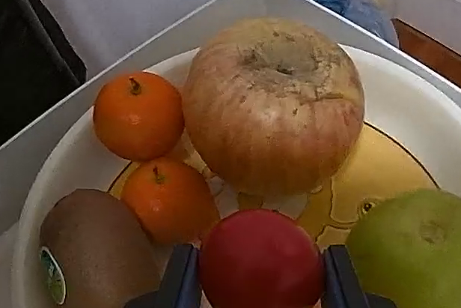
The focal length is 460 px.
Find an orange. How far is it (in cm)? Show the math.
Location: (136, 107)
Opposite edges: (138, 72), (138, 159)
Apparent size = 159 - 72 = 87 px
Real size ~ 3.5 cm
Depth = focal length * real size / apparent size = 460 * 3.5 / 87 = 18.5 cm
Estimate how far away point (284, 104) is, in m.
0.150
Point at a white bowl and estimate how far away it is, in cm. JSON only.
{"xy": [406, 107], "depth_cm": 19.5}
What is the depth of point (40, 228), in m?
0.157
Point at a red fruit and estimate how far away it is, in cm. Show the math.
Location: (261, 273)
Opposite edges: (213, 307), (305, 233)
Apparent size = sqrt((305 - 213)**2 + (307 - 233)**2) = 118 px
Real size ~ 2.9 cm
Depth = focal length * real size / apparent size = 460 * 2.9 / 118 = 11.3 cm
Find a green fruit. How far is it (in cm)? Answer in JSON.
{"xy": [419, 252], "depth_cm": 13.1}
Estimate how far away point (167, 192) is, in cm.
17.0
